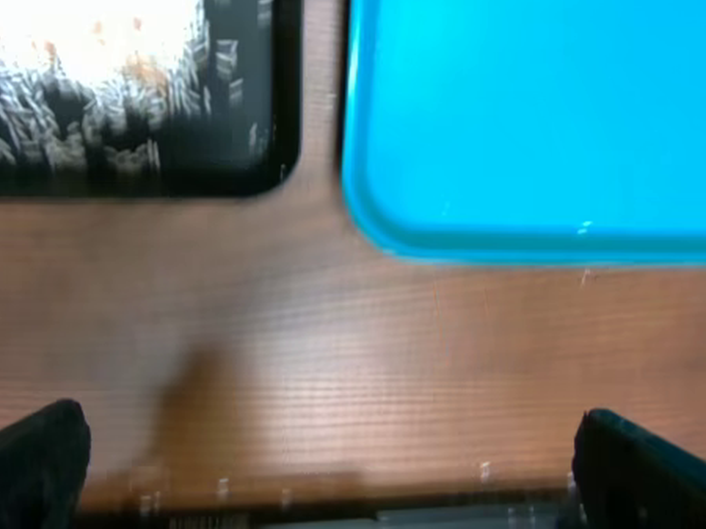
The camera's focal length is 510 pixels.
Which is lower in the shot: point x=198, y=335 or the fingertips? the fingertips
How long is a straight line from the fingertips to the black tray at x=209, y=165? about 18 centimeters
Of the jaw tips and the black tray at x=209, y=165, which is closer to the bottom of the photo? the jaw tips
